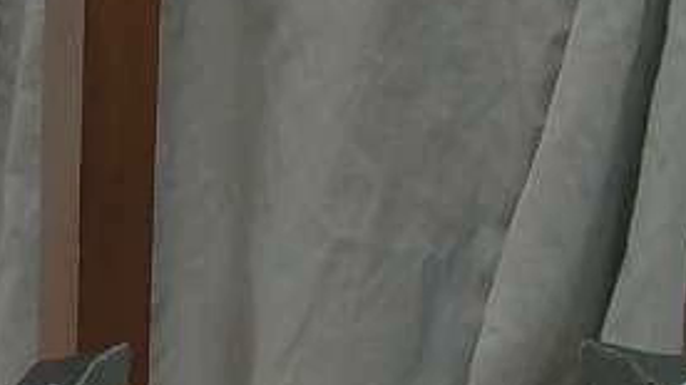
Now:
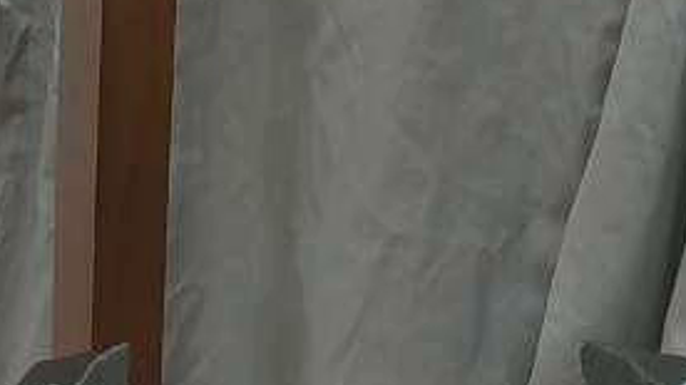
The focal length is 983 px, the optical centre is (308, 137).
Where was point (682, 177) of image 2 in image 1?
[628, 187]
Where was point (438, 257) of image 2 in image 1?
[391, 265]
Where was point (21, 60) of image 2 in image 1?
out of view
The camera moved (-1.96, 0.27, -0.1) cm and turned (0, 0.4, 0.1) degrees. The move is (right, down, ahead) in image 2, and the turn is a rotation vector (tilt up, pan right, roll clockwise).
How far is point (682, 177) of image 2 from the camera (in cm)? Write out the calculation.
Match in image 1: (628, 187)
Lens distortion: small
Without the rotation = (628, 187) rotated by (0, -0.4, -0.1) degrees = (621, 186)
Parallax in x = 621 - 682 = -61 px
Pixels from centre = 621 - 308 = 313 px
Depth = (focal length * move right - pixels from centre * move ahead) / parallax = (983 * (-1.96) - 313 * (-0.1)) / (-61) = (-1926.68 - (-31.3)) / (-61) = -1895.38 / (-61) = 31.1 cm
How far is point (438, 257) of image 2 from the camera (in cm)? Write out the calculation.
Match in image 1: (391, 265)
Lens distortion: small
Without the rotation = (391, 265) rotated by (0, -0.4, -0.1) degrees = (384, 265)
Parallax in x = 384 - 438 = -54 px
Pixels from centre = 384 - 308 = 76 px
Depth = (focal length * move right - pixels from centre * move ahead) / parallax = (983 * (-1.96) - 76 * (-0.1)) / (-54) = (-1926.68 - (-7.6)) / (-54) = -1919.08 / (-54) = 35.5 cm
